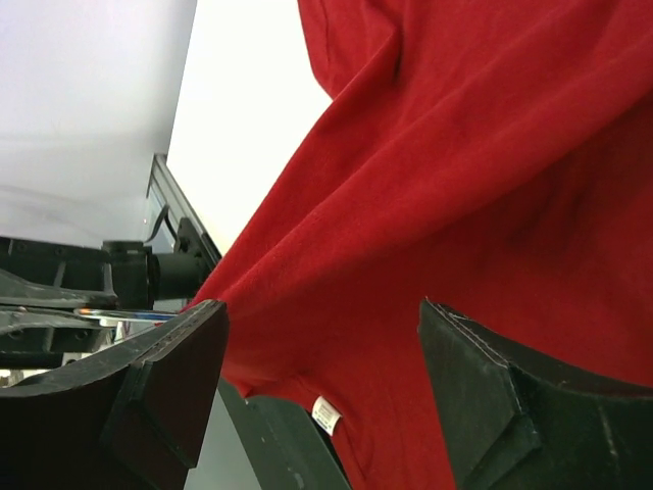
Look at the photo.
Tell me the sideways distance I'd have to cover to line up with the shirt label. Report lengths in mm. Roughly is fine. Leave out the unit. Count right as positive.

3

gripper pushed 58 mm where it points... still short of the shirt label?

No

